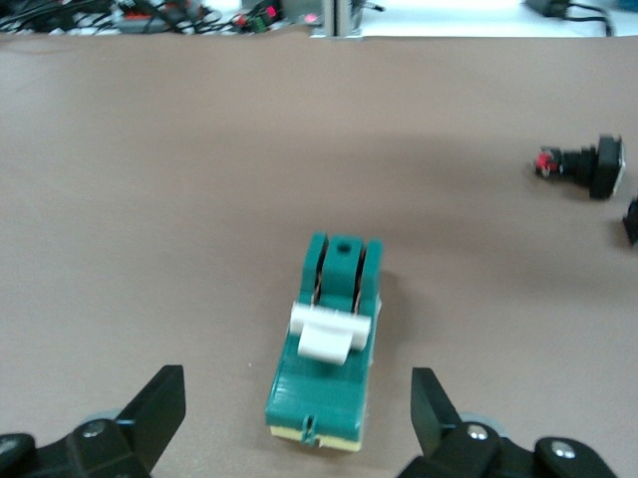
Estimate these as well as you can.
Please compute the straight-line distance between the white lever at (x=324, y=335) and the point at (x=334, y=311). 1.0 inches.
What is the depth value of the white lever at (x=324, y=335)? 7.2 inches.
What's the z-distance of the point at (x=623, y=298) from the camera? 9.6 inches.
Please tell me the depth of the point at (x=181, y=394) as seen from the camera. 5.9 inches.
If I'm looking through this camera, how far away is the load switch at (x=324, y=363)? 7.3 inches.
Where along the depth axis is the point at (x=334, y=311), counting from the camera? 8.1 inches.
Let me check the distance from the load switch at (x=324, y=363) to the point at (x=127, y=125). 15.0 inches.
